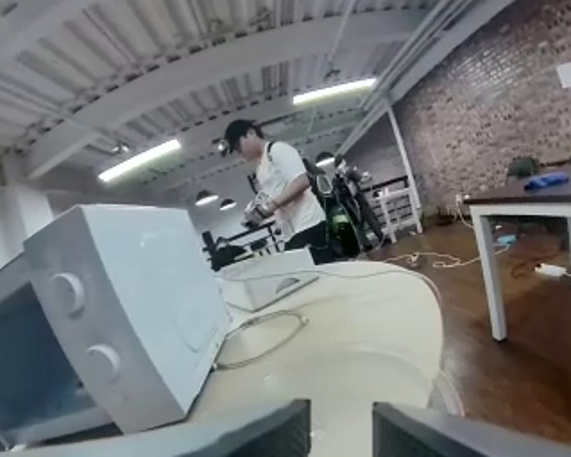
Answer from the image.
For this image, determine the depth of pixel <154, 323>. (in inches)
10.4in
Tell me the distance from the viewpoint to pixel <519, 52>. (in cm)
173.9cm
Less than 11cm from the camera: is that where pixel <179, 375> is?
no
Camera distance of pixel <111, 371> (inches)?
8.7in
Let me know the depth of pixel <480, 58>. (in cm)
223.6cm
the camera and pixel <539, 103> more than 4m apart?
no
